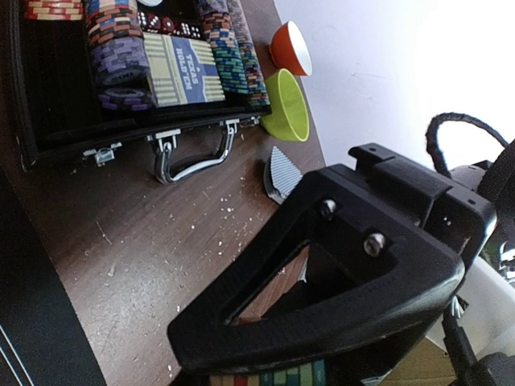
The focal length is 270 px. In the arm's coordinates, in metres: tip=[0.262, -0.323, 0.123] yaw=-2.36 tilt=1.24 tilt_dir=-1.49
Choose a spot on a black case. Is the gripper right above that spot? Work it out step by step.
Black case: at (61, 122)
Going straight down, the gripper lands at: (110, 312)
Offset right in the image ~ -0.065 m
Offset up in the image ~ 0.104 m
Image right, in the arm's axes = (cos(yaw), sin(yaw)) = (cos(-2.36), sin(-2.36)) = (-0.710, -0.704)
Image up, in the arm's axes = (-sin(yaw), cos(yaw)) = (0.704, -0.710)
Move = offset right * image right + offset up * image up = -0.065 * (-0.710, -0.704) + 0.104 * (0.704, -0.710) = (0.119, -0.028) m
Target = tip + move = (0.262, -0.323) + (0.119, -0.028) = (0.381, -0.351) m
Distance to move = sqrt(0.119**2 + (-0.028)**2) = 0.122 m
Lined up (within 0.02 m)? 0.122 >= 0.02, so no
